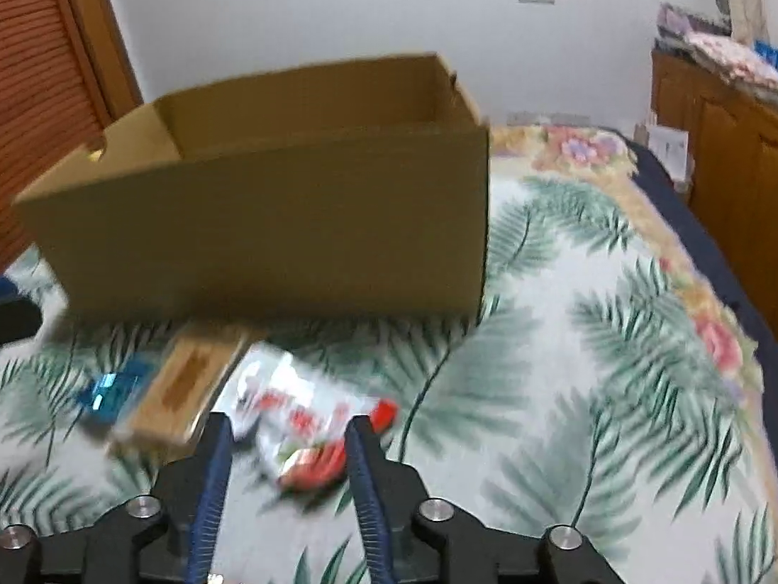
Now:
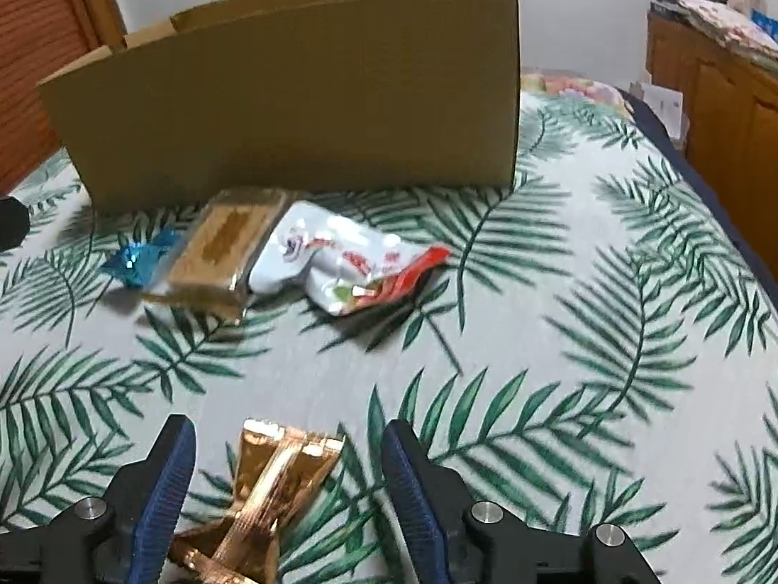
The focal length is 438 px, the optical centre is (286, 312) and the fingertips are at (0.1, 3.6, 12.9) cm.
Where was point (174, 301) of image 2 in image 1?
[135, 446]
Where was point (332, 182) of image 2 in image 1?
[298, 305]
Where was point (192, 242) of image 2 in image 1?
[154, 385]
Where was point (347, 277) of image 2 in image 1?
[292, 438]
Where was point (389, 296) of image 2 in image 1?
[326, 465]
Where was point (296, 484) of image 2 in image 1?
out of view
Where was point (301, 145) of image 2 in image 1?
[263, 279]
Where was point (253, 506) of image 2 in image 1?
out of view
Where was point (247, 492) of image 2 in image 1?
out of view
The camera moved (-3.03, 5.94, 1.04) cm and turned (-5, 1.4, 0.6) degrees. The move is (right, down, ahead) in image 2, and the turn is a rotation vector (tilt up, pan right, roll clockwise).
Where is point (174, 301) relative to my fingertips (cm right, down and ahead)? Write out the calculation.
Same point in image 1: (135, 446)
Lens distortion: too large to triangulate
Estimated depth ≈ 21.5 cm
Right of the camera = (x - centre x) * depth / focal length = (174 - 286) * 21.5 / 438 = -5.5 cm
Down from the camera = (y - centre y) * depth / focal length = (301 - 312) * 21.5 / 438 = -0.5 cm
From the fingertips = (right, down, depth) - fingertips = (-5.5, -0.5, 21.5) - (0.1, 3.6, 12.9) = (-5.6, -4.1, 8.6) cm
Is that point where the fingertips would close? no
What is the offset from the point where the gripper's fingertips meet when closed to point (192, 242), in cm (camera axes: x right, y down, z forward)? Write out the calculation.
Same point in image 1: (154, 385)
Lens distortion: small
Corrected for the turn = (154, 385) rotated by (5, -1.4, -0.6) degrees = (144, 348)
Shift in y = 348 - 242 = 106 px
Pixels from centre = 348 - 312 = 36 px
Depth = (focal length * move down - pixels from centre * move ahead) / shift = (438 * 5.94 - 36 * 1.04) / 106 = (2601.72 - 37.44) / 106 = 2564.28 / 106 = 24.2 cm
Right of the camera ≈ -5.3 cm
Down from the camera ≈ -4.0 cm
From the fingertips = (right, down, depth) - fingertips = (-5.3, -4.0, 24.2) - (0.1, 3.6, 12.9) = (-5.4, -7.6, 11.3) cm
Is that point where the fingertips would close? no
